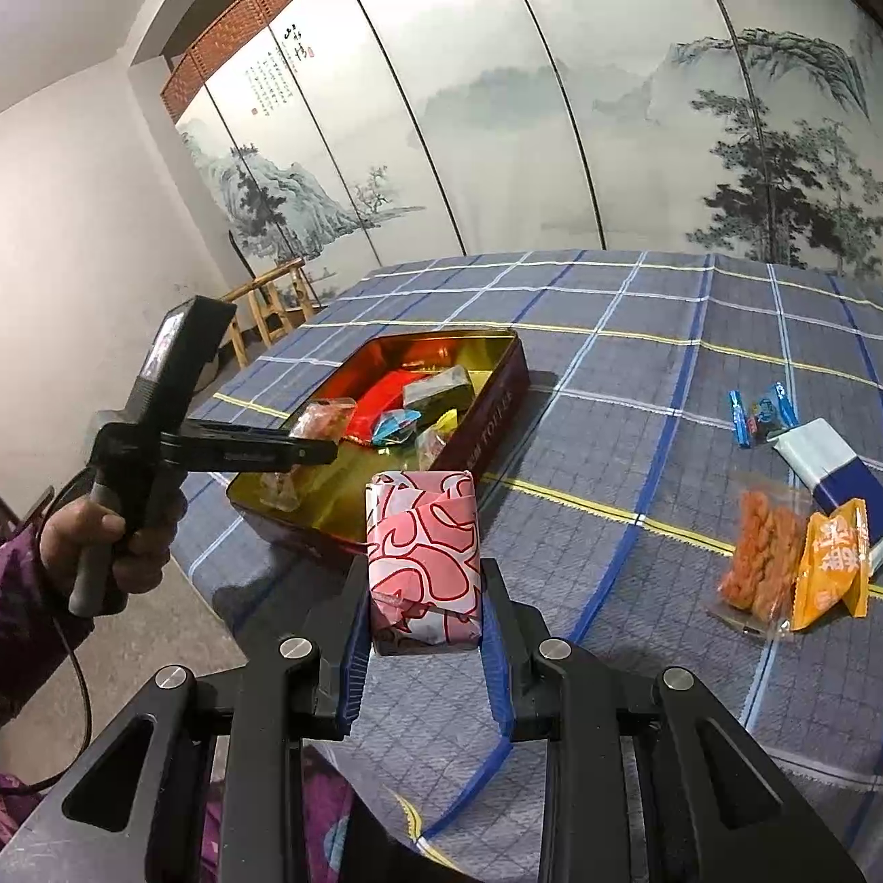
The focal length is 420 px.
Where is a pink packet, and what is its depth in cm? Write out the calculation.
Position in the image: (422, 516)
Edge pixels: (419, 472), (428, 651)
Size in the image = √((428 - 419)² + (651 - 472)²) = 179 px
Actual size ≈ 4.9 cm
Depth = focal length · actual size / size in the image = 420 · 4.9 / 179 = 11.5 cm
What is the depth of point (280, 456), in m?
0.24
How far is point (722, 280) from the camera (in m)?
0.40
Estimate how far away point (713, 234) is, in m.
0.76
